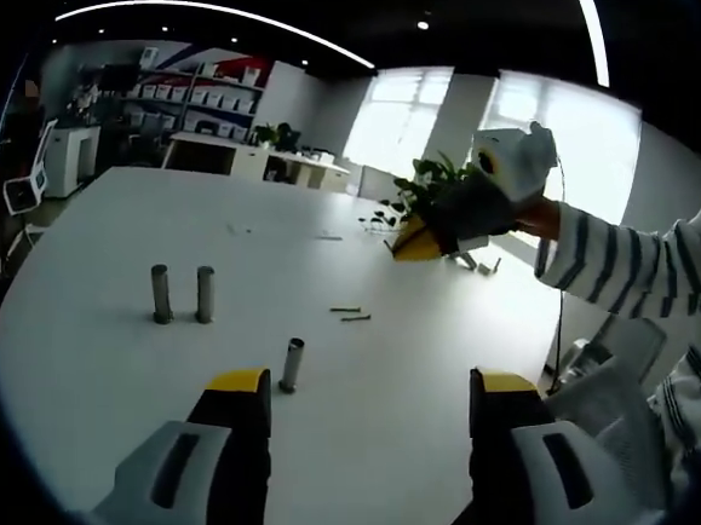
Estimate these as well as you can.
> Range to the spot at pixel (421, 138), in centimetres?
around 297.5 centimeters
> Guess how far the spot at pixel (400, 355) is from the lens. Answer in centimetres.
around 33.0 centimeters
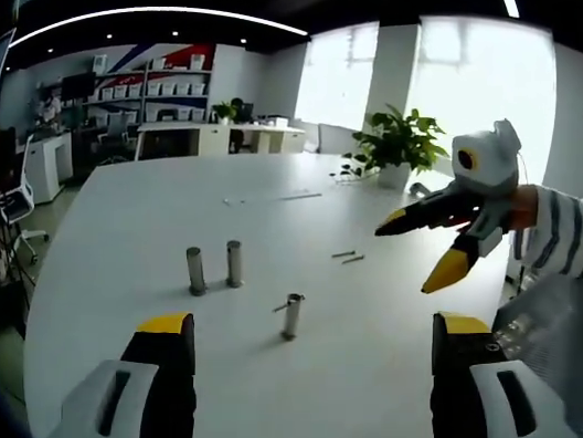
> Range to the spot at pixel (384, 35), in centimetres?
around 221.4 centimeters
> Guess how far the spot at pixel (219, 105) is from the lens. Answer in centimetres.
around 295.5 centimeters
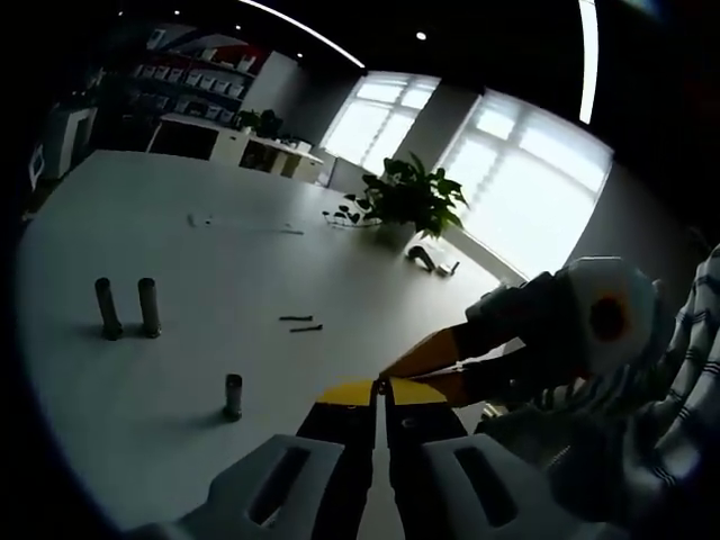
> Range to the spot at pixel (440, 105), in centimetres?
around 236.5 centimeters
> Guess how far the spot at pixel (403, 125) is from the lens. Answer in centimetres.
around 282.5 centimeters
